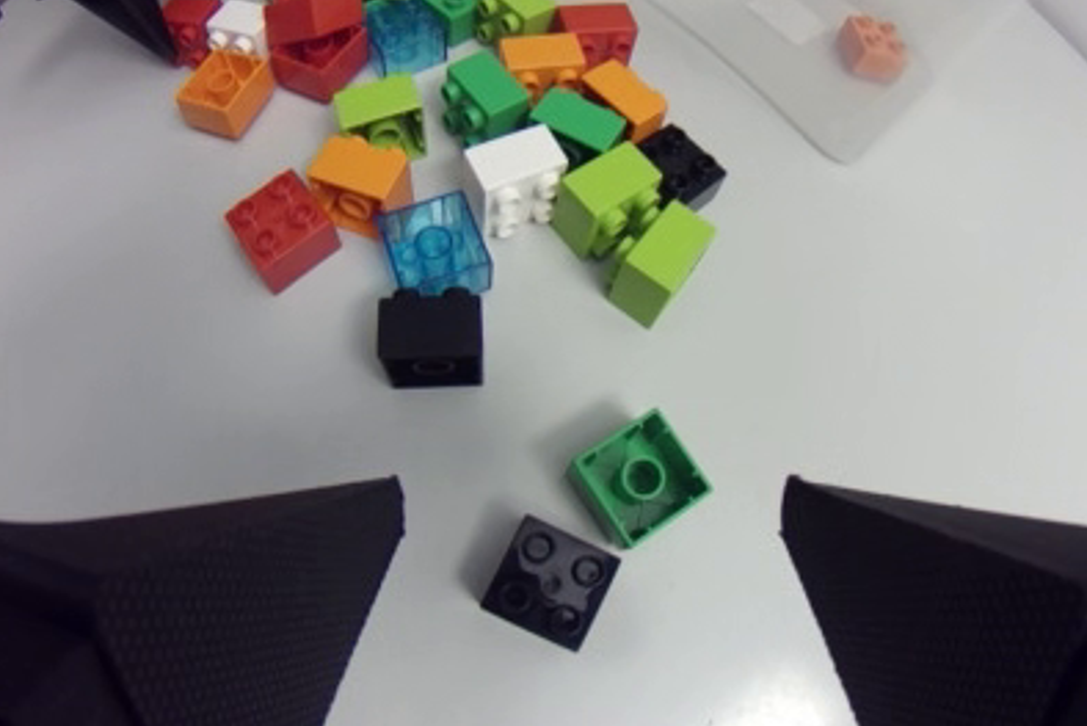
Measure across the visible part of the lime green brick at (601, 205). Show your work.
True size ~ 4.1 cm
Edges: (558, 230), (658, 172)
Apparent size = sqrt((658 - 558)**2 + (230 - 172)**2) = 116 px
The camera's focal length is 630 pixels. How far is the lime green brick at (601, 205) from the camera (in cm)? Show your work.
Distance = focal length * true size / apparent size = 630 * 4.1 / 116 = 22.3 cm
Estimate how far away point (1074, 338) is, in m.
0.269
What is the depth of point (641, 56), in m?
0.281
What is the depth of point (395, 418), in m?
0.198
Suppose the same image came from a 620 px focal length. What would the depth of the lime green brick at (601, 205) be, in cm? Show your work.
Distance = focal length * true size / apparent size = 620 * 4.1 / 116 = 21.9 cm
